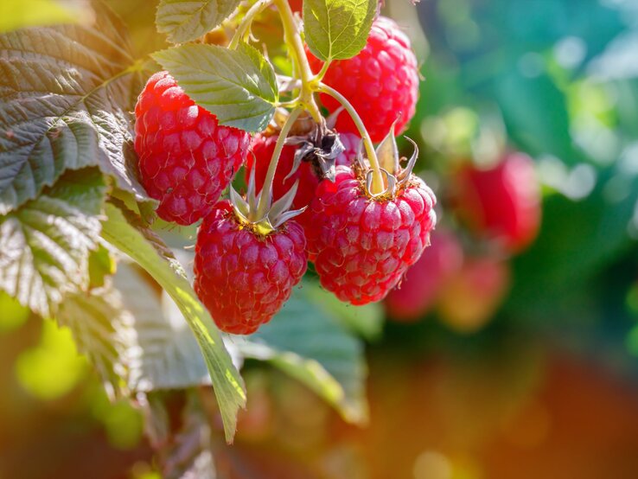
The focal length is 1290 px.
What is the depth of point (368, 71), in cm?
23.9
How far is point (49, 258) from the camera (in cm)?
18.8
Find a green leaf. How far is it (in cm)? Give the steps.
Position in the image: (187, 303)
Opposite edges: (109, 203), (242, 405)
Span in pixels = √((242 − 109)² + (405 − 203)²) = 242 px
True span ≈ 3.9 cm
Depth = focal length × true span / span in pixels = 1290 × 3.9 / 242 = 20.8 cm
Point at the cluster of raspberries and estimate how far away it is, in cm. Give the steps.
Position in the image: (332, 212)
Opposite edges: (158, 214), (417, 178)
Span in pixels = √((417 − 158)² + (214 − 178)²) = 261 px
True span ≈ 4.6 cm
Depth = focal length × true span / span in pixels = 1290 × 4.6 / 261 = 22.7 cm
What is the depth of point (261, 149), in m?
0.23
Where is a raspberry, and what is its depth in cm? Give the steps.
Position in the image: (183, 151)
Opposite edges: (156, 73), (204, 213)
Span in pixels = √((204 − 156)² + (213 − 73)²) = 148 px
True span ≈ 2.5 cm
Depth = focal length × true span / span in pixels = 1290 × 2.5 / 148 = 21.8 cm
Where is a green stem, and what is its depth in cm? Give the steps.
Position in the image: (362, 132)
Opposite edges: (323, 83), (383, 188)
Span in pixels = √((383 − 323)² + (188 − 83)²) = 121 px
True span ≈ 2.1 cm
Depth = focal length × true span / span in pixels = 1290 × 2.1 / 121 = 22.4 cm
